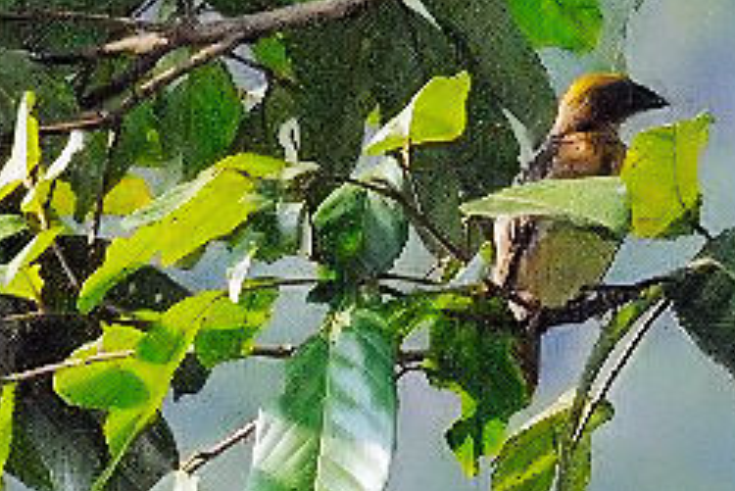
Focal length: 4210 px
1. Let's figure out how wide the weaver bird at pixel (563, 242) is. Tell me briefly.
Something like 0.05 metres.
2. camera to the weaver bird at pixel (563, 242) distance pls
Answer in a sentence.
It's 1.68 metres away.
